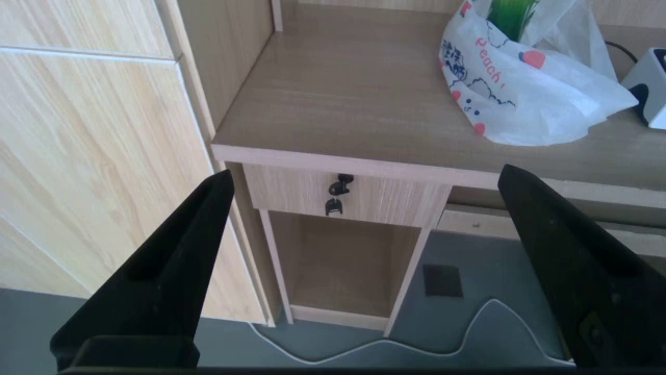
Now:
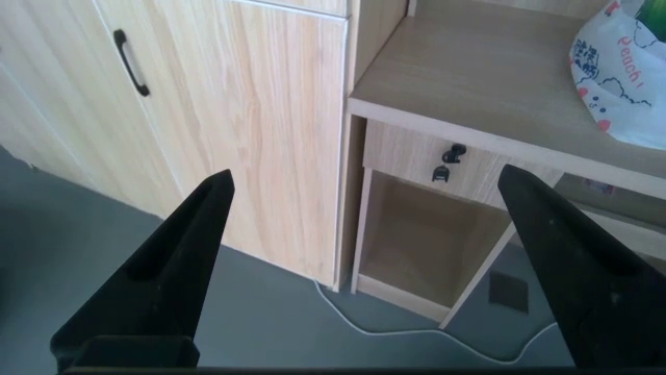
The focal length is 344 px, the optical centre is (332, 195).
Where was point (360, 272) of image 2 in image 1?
[291, 303]
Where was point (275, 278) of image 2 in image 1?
[203, 329]
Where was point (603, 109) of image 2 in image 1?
[476, 112]
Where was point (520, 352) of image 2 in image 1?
[463, 339]
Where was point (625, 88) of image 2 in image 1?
[492, 88]
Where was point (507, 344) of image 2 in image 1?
[449, 335]
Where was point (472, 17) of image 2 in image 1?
[344, 24]
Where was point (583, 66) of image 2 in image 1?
[453, 67]
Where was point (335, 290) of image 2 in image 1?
[271, 325]
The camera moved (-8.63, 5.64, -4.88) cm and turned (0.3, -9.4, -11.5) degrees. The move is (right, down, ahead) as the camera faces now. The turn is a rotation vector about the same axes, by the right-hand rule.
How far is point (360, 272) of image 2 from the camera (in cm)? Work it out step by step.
In image 1: (291, 303)
Lens distortion: small
Without the rotation = (291, 303) rotated by (-0.3, 9.4, 11.5) degrees = (327, 299)
Shift in x = 327 − 360 = -33 px
Pixels from centre = 327 − 332 = -5 px
Depth = (focal length × move right − pixels from centre × move ahead) / shift = (344 × (-8.63) − (-5) × (-4.88)) / (-33) = (-2968.72 − 24.4) / (-33) = -2993.12 / (-33) = 90.7 cm
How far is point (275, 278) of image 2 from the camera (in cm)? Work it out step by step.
In image 1: (203, 329)
Lens distortion: small
Without the rotation = (203, 329) rotated by (-0.3, 9.4, 11.5) degrees = (241, 303)
Shift in x = 241 − 275 = -34 px
Pixels from centre = 241 − 332 = -91 px
Depth = (focal length × move right − pixels from centre × move ahead) / shift = (344 × (-8.63) − (-91) × (-4.88)) / (-34) = (-2968.72 − 444.08) / (-34) = -3412.8 / (-34) = 100.4 cm
